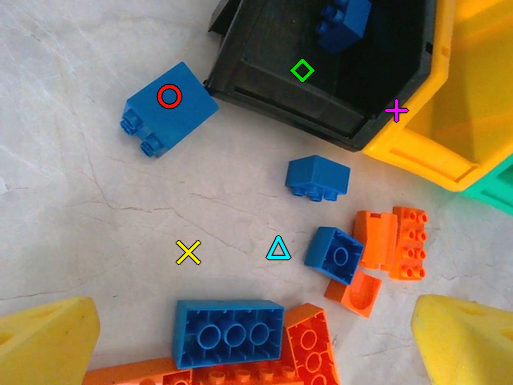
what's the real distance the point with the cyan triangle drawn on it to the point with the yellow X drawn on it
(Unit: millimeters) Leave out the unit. 66
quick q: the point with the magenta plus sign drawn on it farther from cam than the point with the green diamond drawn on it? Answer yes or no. no
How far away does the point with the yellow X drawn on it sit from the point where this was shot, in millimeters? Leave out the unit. 196
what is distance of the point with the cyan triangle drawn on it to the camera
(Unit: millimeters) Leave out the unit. 225
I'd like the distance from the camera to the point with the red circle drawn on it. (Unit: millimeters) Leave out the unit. 163
